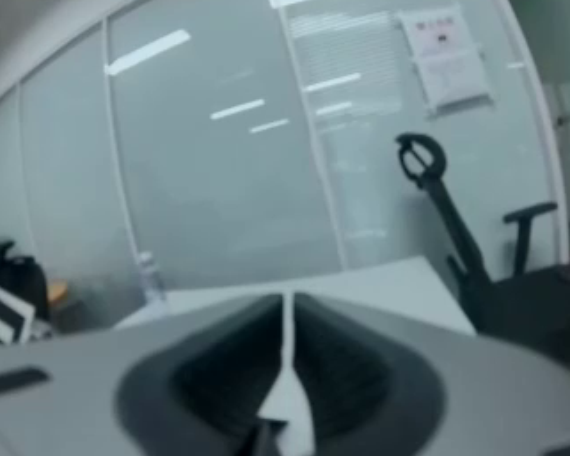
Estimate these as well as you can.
camera-to-pixel (105, 201) distance (m): 1.4
pixel (110, 304) to pixel (400, 236) straight line (m): 1.7
pixel (61, 123) depth value (m): 1.4
farther from viewpoint pixel (142, 157) vs pixel (110, 304): pixel (110, 304)
distance from pixel (221, 119) to pixel (105, 201) (m): 0.9
